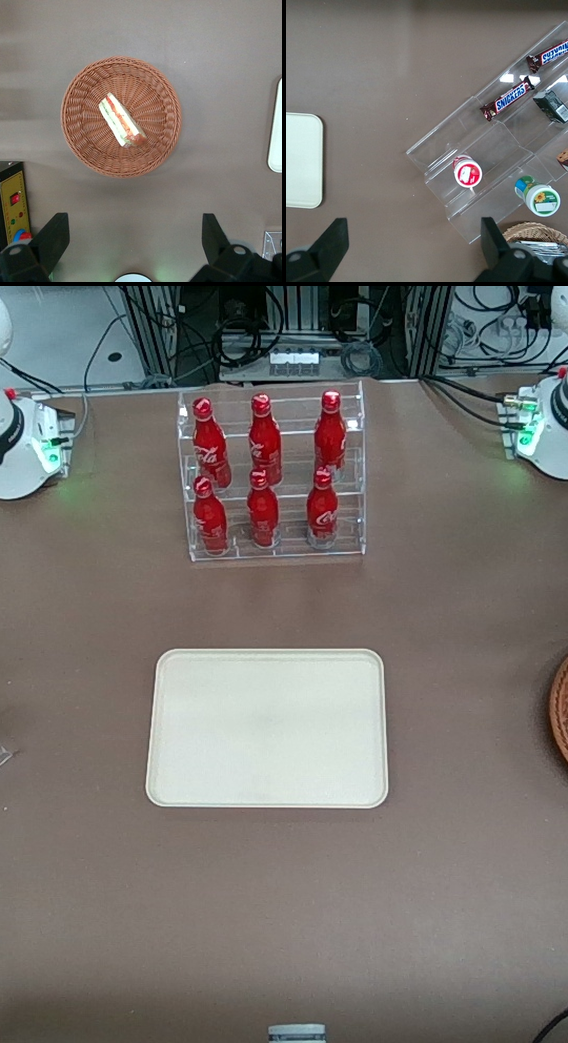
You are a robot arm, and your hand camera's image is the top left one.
- What depth would a depth sensor at the camera report for the basket at pixel (161, 94) in cm?
= 56.5
- So how far is the basket at pixel (161, 94) from the sandwich at pixel (120, 120) in cm?
= 12.9
- how about point (195, 244), is it farther than 47 cm from the camera
Answer yes or no.
= yes
